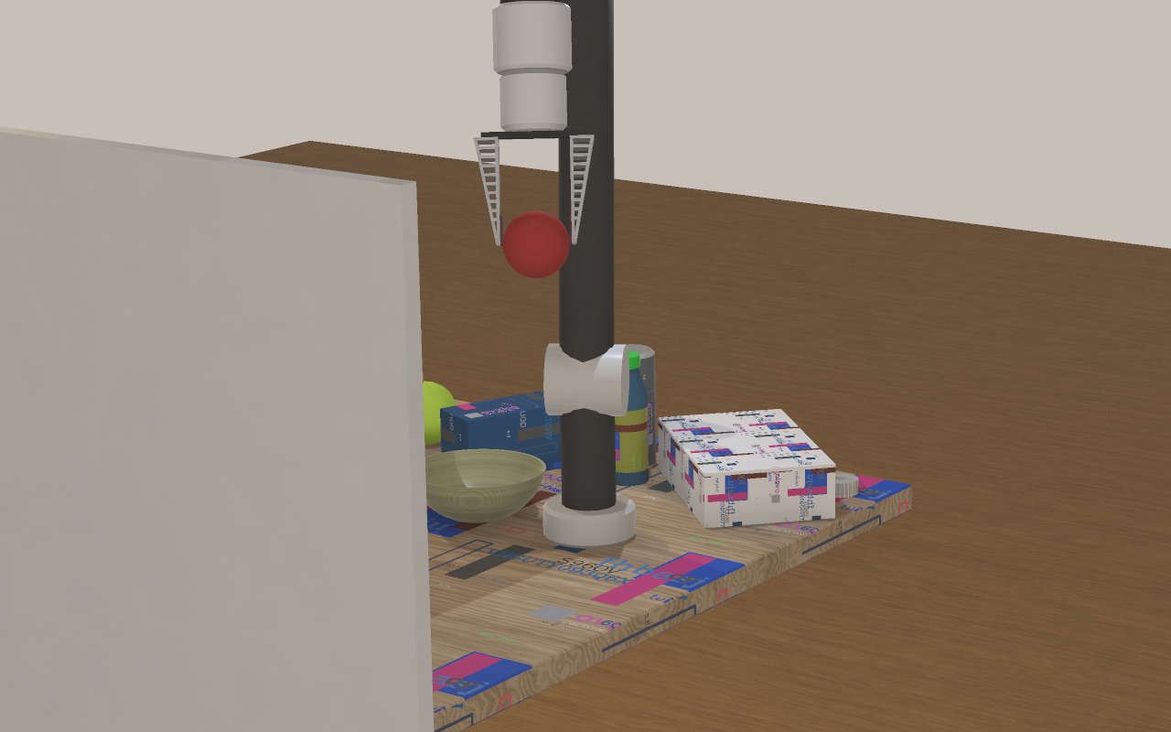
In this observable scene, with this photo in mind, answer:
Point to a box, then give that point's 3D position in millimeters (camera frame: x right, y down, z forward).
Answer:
(746, 468), at (166, 107, 3082)

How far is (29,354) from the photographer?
2760 mm

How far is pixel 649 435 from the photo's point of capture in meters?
3.283

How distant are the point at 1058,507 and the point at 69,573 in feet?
10.398

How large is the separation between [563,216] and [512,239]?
356 millimetres

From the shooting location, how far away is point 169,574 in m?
2.710

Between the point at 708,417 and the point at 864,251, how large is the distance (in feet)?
15.126

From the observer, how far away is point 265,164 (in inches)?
100.09

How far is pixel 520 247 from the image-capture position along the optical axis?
263.3 cm

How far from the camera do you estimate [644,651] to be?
4.917m

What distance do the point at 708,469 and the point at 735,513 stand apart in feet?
0.178

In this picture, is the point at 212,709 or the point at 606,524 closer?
the point at 212,709

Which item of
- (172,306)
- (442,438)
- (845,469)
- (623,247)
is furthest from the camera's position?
(623,247)

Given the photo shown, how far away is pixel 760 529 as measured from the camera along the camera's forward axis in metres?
3.081

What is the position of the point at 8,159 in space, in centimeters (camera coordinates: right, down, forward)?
(-52.8, -18.9, 272.0)

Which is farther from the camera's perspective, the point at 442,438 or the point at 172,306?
the point at 442,438

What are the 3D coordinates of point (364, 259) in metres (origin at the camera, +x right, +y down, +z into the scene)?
(-0.185, -0.089, 2.483)

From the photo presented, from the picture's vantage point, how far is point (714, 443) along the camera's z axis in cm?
317.5
